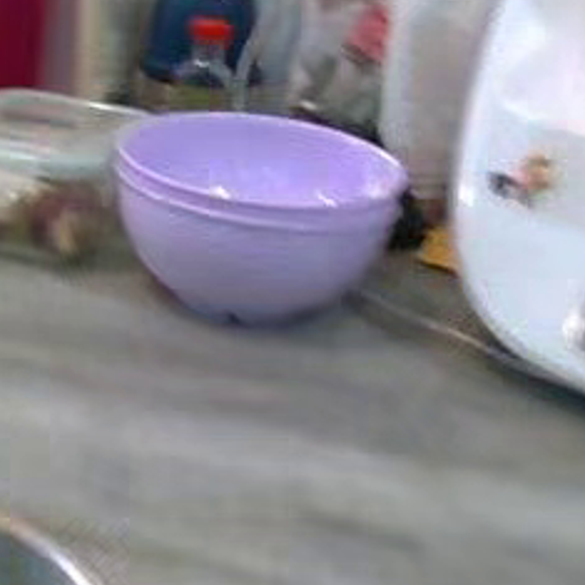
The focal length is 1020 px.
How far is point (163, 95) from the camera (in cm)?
69.7
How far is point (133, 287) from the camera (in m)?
0.518
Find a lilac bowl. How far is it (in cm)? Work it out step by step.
Location: (227, 160)
Edges: (117, 148), (404, 180)
Size in the image = √((404 − 117)² + (180 − 148)²) = 289 px
Physical size ≈ 14.0 cm
Distance from the camera = focal length × physical size ÷ size in the image = 1020 × 14.0 ÷ 289 = 49.4 cm
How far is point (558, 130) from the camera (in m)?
0.476
